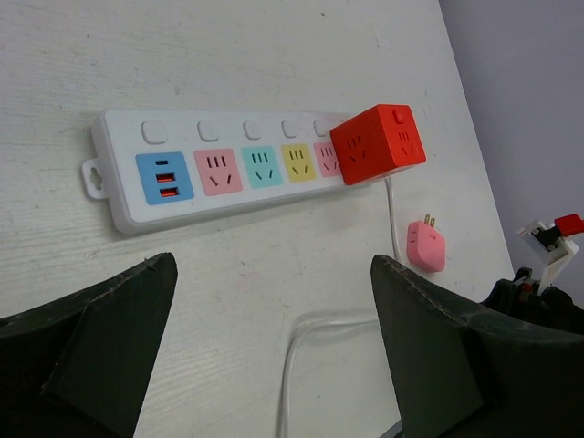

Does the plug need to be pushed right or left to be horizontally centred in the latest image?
Left.

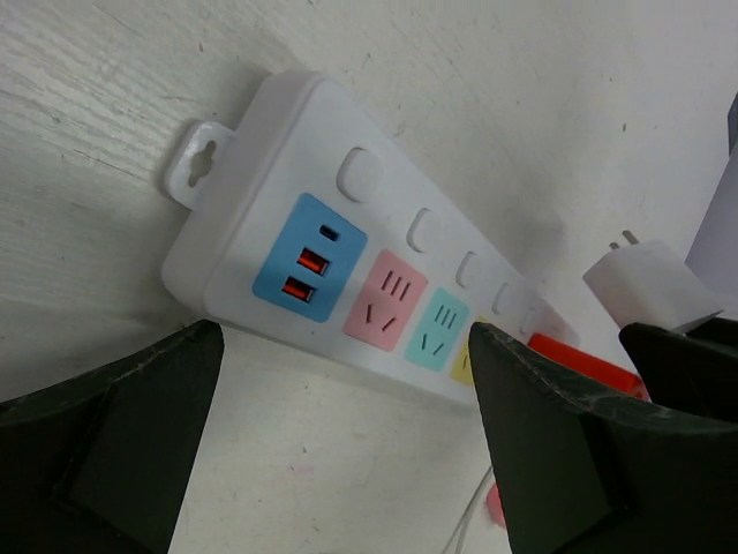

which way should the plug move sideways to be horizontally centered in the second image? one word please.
Left.

